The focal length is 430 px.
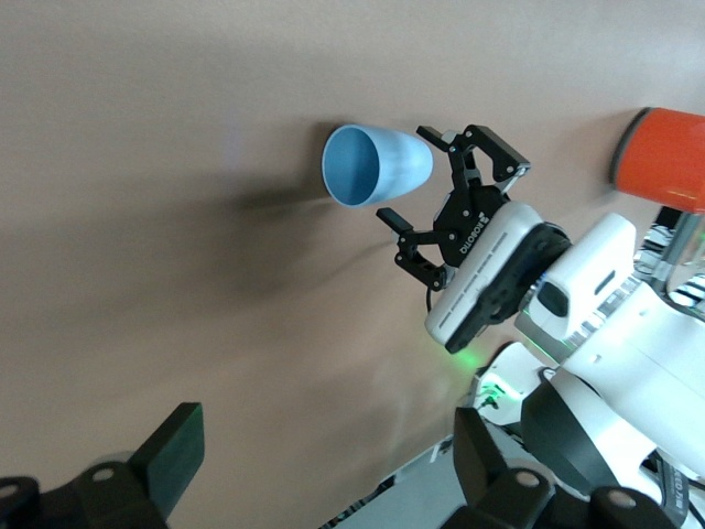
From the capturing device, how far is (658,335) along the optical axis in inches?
11.61

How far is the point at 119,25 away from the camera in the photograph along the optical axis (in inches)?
11.01

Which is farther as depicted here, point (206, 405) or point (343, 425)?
point (343, 425)

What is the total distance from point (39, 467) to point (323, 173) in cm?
37.9

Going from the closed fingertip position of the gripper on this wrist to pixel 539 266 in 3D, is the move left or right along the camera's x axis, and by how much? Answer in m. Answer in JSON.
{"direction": "right", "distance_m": 0.141}

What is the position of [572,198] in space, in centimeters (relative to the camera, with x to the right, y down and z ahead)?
(43.7, -14.2, 85.7)

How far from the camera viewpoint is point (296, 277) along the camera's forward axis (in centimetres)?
47.9

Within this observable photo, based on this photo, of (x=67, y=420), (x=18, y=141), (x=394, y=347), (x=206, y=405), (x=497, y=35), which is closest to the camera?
(x=18, y=141)

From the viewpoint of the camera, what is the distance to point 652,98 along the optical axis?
89.1cm

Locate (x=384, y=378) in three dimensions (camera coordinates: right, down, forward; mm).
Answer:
(48, 180, 705)

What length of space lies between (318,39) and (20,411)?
404 mm

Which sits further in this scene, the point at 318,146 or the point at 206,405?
the point at 206,405

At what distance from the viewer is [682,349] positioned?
28.7cm

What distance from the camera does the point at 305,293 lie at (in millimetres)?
500

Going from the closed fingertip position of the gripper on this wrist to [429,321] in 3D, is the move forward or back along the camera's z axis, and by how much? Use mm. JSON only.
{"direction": "forward", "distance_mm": 173}

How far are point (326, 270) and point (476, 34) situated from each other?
0.324 m

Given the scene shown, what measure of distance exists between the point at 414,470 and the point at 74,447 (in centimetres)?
74.9

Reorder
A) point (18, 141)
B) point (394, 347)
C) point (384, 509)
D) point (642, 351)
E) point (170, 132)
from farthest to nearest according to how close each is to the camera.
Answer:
point (384, 509)
point (394, 347)
point (170, 132)
point (642, 351)
point (18, 141)

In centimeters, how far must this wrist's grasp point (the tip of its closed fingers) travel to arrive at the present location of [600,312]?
23.8

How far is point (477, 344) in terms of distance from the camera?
0.884m

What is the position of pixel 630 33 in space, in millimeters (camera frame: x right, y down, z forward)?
(463, -397, 714)

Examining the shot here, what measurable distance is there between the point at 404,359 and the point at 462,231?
1.338ft

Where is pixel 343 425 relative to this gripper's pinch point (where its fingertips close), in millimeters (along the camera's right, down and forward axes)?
(-10, 190, 523)

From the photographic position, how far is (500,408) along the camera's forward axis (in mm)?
959

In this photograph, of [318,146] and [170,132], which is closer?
[170,132]

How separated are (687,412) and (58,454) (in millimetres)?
513

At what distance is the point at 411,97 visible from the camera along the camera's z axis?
0.471 m
